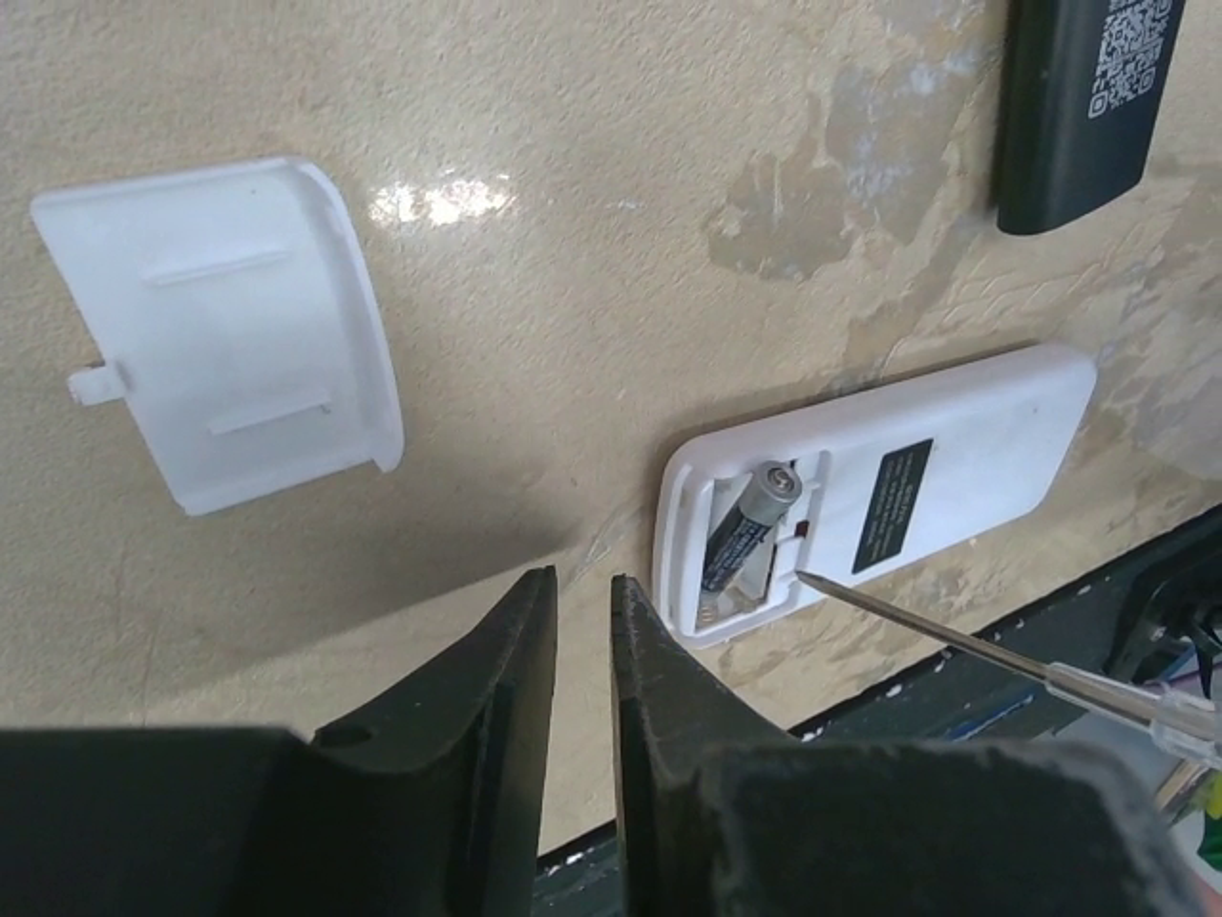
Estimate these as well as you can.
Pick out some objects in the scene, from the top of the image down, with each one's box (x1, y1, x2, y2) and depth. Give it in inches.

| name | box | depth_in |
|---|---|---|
| black device with QR code | [995, 0, 1186, 235] | 5.6 |
| white battery cover | [31, 159, 405, 516] | 4.0 |
| screwdriver | [796, 571, 1222, 770] | 4.0 |

